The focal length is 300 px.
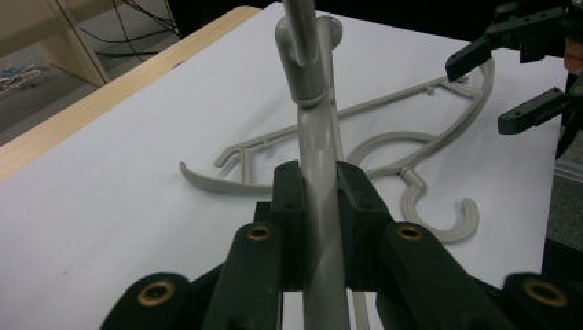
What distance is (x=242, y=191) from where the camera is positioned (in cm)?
29.6

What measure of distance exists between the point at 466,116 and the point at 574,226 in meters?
0.827

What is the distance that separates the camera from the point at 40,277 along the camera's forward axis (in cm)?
25.2

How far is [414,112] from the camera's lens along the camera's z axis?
365 mm

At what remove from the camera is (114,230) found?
0.914 ft

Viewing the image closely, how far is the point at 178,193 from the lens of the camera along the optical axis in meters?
0.304

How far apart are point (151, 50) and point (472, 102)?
179.5 cm

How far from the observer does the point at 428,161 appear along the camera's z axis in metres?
0.314

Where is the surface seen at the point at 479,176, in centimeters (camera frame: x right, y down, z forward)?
(19.1, 1.3, 29.8)

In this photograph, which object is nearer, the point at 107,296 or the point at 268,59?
the point at 107,296

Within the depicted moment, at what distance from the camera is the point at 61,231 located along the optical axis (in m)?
0.280

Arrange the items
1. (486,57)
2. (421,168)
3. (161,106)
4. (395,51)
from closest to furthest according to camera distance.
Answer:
(486,57), (421,168), (161,106), (395,51)

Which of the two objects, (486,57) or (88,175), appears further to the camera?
(88,175)

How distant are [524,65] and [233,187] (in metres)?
0.443

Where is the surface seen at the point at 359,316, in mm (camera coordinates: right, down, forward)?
(52, 114, 220)

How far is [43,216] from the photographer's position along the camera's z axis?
0.958 feet

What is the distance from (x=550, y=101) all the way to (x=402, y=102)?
178mm

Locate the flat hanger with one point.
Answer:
(428, 149)
